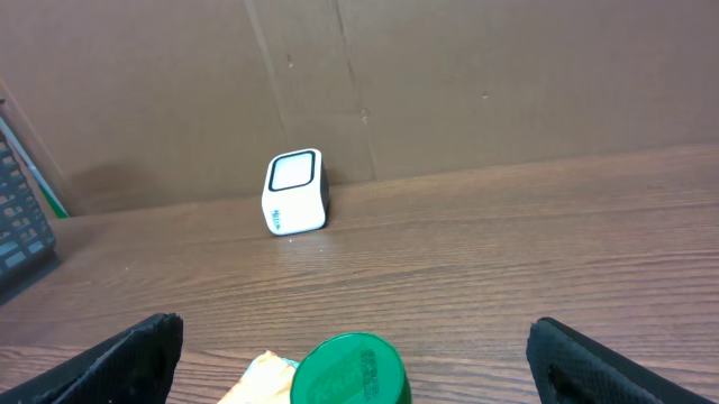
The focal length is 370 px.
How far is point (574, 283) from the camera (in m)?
0.331
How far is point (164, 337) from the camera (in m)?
0.088
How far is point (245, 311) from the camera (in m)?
0.405
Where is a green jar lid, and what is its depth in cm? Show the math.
Location: (351, 372)
Opposite edges: (298, 368), (403, 368)
Apparent span = 403 - 298 = 105 px
True span ≈ 6.2 cm
Depth = focal length * true span / apparent span = 370 * 6.2 / 105 = 21.8 cm
